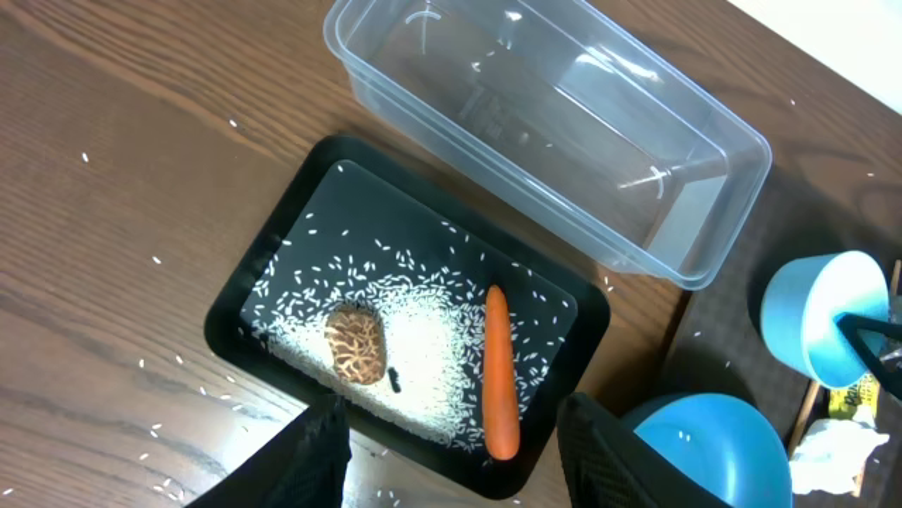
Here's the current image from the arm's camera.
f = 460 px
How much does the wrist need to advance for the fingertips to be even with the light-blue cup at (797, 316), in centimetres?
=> 24.8 cm
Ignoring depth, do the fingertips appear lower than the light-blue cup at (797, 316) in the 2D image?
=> yes
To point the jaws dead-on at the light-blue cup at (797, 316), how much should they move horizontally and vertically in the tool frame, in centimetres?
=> 28.7 cm to the right, 14.2 cm down
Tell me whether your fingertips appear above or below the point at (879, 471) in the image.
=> above
